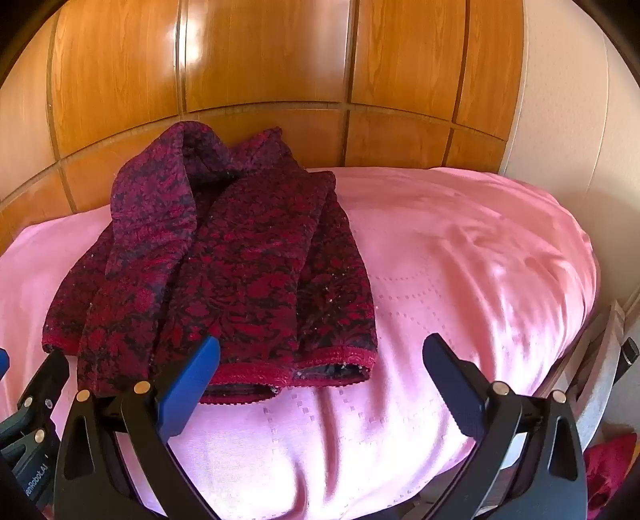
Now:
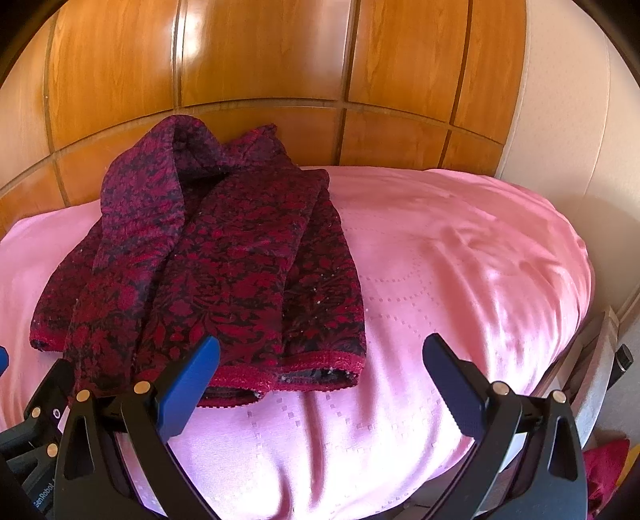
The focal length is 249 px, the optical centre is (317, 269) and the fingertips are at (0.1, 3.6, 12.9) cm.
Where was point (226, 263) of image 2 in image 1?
[239, 264]
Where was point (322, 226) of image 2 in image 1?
[331, 227]
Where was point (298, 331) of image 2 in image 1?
[312, 328]
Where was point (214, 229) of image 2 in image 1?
[226, 232]
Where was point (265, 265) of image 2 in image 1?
[278, 265]
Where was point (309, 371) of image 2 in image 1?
[323, 367]
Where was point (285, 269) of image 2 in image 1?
[297, 270]
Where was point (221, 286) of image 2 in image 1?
[235, 287]
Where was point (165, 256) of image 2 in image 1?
[179, 259]
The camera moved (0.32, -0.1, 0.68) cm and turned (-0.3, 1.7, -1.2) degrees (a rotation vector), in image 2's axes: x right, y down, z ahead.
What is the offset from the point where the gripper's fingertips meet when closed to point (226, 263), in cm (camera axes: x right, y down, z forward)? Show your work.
Match in image 1: (239, 264)
Lens distortion: small
With the camera's turn undone = (239, 264) rotated by (0.3, -1.7, 1.2) degrees = (231, 261)
Disparity in x = 231 - 226 = 5 px, too small to triangulate
Depth ≈ 18.0 cm
Right of the camera ≈ -6.9 cm
Down from the camera ≈ -0.5 cm
From the fingertips = (right, down, depth) - fingertips = (-6.9, -0.5, 18.0) - (0.1, 3.6, 12.9) = (-7.0, -4.1, 5.1) cm
Is that point where the fingertips would close? no
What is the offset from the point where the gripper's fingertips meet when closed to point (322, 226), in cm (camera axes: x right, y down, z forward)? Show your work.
Match in image 1: (331, 227)
Lens distortion: small
With the camera's turn undone = (331, 227) rotated by (0.3, -1.7, 1.2) degrees = (324, 226)
Disparity in x = 324 - 322 = 2 px, too small to triangulate
Depth ≈ 25.0 cm
Right of the camera = (x - centre x) × depth / focal length = (322 - 317) × 25.0 / 249 = 0.5 cm
Down from the camera = (y - centre y) × depth / focal length = (226 - 269) × 25.0 / 249 = -4.3 cm
From the fingertips = (right, down, depth) - fingertips = (0.5, -4.3, 25.0) - (0.1, 3.6, 12.9) = (0.4, -7.9, 12.1) cm
Is that point where the fingertips would close? no
